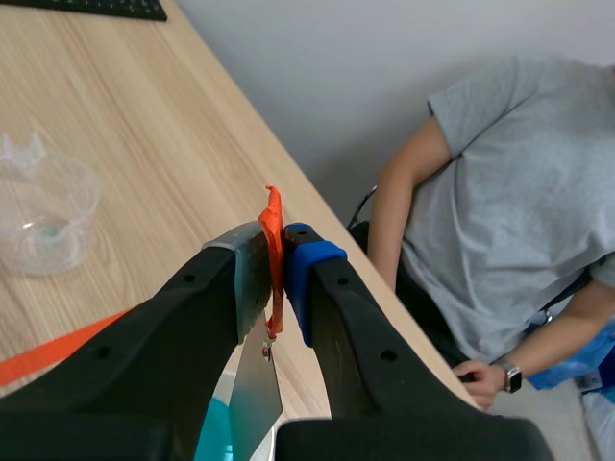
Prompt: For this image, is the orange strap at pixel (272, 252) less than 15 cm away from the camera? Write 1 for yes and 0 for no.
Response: 1

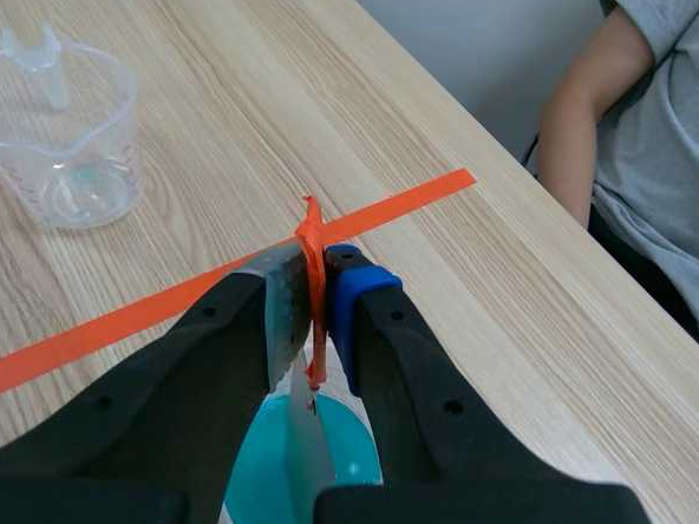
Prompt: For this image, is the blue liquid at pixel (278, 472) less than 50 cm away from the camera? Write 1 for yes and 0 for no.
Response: 1

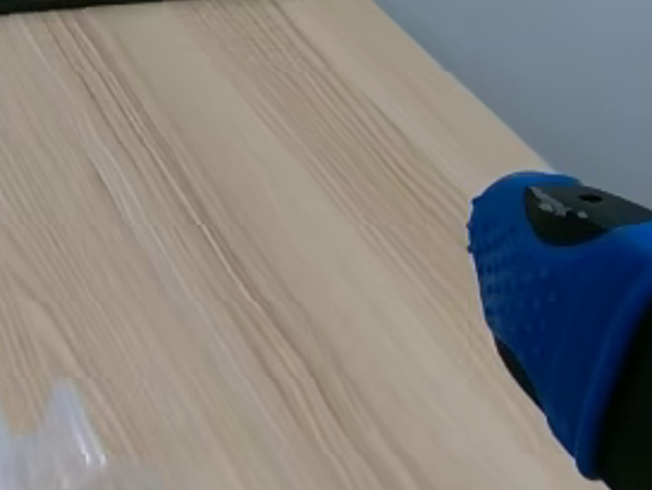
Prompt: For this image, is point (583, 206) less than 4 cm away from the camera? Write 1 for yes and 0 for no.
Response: 0

